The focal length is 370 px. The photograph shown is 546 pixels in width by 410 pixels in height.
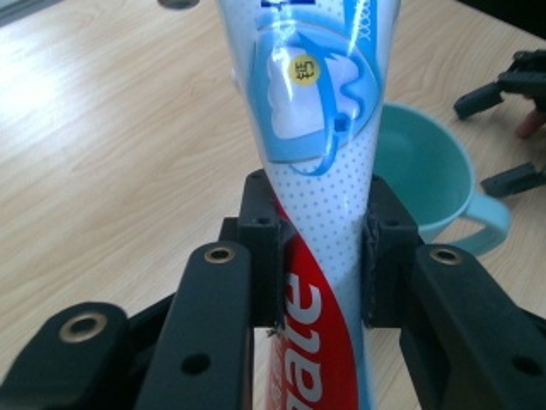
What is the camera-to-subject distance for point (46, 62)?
371 mm

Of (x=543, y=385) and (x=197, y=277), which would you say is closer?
(x=543, y=385)

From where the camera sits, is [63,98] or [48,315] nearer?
[48,315]

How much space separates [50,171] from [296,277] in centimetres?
28.6

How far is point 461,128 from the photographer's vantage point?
34.8cm

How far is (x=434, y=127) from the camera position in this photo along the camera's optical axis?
21.1cm

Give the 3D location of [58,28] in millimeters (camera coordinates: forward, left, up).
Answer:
(399, 227, 187)

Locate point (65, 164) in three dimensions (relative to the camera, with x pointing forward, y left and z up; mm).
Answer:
(306, 168, 32)

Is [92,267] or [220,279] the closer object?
[220,279]

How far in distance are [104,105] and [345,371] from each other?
0.334 meters

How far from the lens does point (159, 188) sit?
0.976 ft

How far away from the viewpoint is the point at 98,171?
30.4cm

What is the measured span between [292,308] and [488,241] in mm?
163

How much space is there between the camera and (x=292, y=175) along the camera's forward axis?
84 millimetres

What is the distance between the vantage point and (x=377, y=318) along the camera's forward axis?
8.5cm

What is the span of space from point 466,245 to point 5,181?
33.7cm

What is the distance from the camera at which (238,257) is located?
7.5 cm
